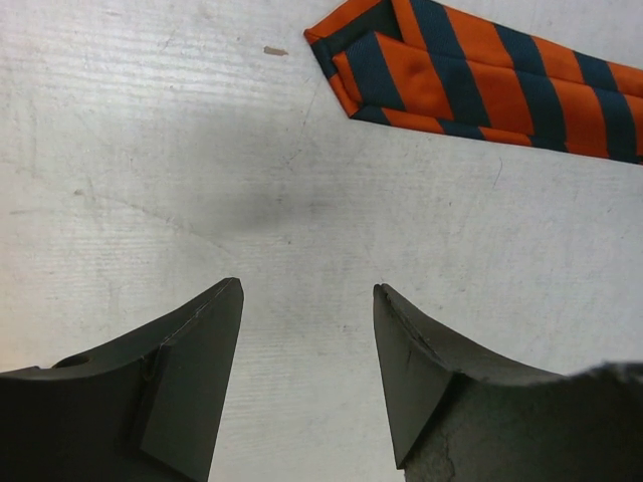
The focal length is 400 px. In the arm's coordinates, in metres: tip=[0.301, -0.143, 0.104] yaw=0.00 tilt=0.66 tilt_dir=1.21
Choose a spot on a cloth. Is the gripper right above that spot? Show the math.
Cloth: at (425, 65)
Going straight down, the gripper lands at: (273, 235)
Gap right in the image ≈ 0.083 m
Gap up in the image ≈ 0.093 m
Image right, in the arm's axes = (cos(yaw), sin(yaw)) = (cos(0.00), sin(0.00)) = (1.000, 0.000)
Image up, in the arm's axes = (-sin(yaw), cos(yaw)) = (0.000, 1.000)
Move = gap right × image right + gap up × image up = 0.083 × (1.000, 0.000) + 0.093 × (0.000, 1.000) = (0.083, 0.093) m
Target = tip + move = (0.301, -0.143) + (0.083, 0.093) = (0.384, -0.050) m
Length of the move = √(0.083² + 0.093²) = 0.125 m
Lined up (within 0.02 m)? 0.125 ≥ 0.02, so no
